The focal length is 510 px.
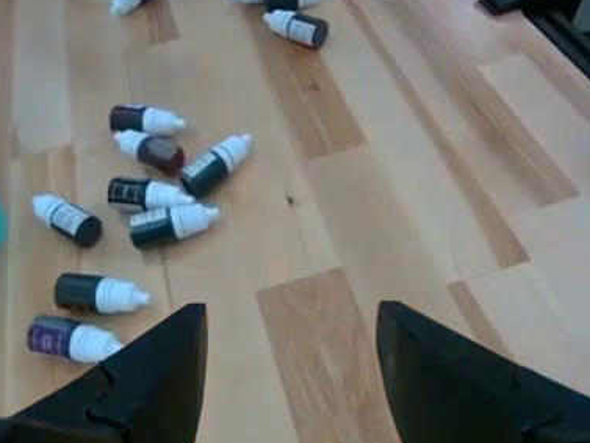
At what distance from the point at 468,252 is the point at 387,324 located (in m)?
0.176

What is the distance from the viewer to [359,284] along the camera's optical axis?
0.255 meters

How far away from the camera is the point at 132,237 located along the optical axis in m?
0.261

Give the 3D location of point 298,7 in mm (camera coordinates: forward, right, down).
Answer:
(382, 1, -159)

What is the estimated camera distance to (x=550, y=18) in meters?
0.364

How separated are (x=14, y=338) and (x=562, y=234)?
284mm

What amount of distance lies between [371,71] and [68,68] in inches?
8.81

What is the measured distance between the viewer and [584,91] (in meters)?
0.321

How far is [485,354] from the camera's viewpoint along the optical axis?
81 mm

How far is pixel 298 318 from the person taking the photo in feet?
0.807

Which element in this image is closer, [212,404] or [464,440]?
[464,440]

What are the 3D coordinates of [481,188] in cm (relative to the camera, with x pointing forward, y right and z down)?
(28.4, 9.9, -1.8)

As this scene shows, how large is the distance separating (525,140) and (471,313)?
11.7cm

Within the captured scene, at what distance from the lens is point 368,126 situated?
316 millimetres

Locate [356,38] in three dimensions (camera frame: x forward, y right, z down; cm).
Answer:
(36.5, 4.2, -12.8)

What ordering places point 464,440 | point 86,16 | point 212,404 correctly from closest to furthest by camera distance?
point 464,440, point 212,404, point 86,16

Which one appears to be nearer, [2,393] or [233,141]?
[2,393]

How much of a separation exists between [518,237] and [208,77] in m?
0.222

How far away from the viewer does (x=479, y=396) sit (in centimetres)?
6.9

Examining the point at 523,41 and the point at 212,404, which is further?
the point at 523,41

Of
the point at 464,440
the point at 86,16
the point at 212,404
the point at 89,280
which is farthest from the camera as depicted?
the point at 86,16

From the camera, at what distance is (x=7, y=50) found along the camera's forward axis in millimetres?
392

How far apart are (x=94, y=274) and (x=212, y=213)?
0.237ft
